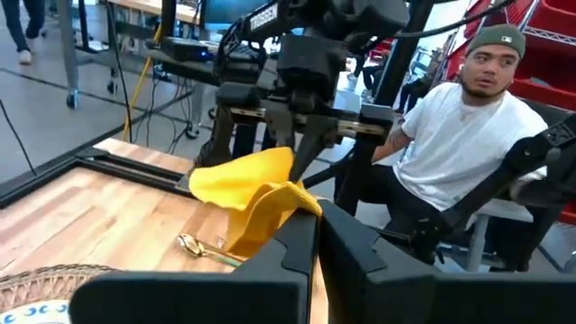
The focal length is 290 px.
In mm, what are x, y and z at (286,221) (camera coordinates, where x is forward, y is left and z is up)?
(86, 1, -17)

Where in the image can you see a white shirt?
[450, 135]

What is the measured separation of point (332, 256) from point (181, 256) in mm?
620

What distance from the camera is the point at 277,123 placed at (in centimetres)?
30.2

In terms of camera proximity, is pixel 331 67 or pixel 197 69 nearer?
pixel 331 67

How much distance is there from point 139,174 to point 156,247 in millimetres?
282

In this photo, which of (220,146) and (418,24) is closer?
(418,24)

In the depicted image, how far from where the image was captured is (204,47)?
3.266 feet

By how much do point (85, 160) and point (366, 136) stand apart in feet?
2.714

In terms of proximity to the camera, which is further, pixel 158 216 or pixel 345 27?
pixel 158 216

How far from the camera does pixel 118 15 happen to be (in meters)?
2.970

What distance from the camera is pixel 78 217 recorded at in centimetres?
65.3

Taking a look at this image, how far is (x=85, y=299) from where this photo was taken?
34 millimetres

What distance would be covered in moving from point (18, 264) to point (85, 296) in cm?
70.4

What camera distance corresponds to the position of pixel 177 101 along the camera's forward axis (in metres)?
3.366

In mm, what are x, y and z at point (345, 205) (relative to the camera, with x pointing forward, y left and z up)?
(740, -139, -103)

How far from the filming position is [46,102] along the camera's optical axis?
8.909 ft

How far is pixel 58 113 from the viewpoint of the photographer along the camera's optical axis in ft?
8.506
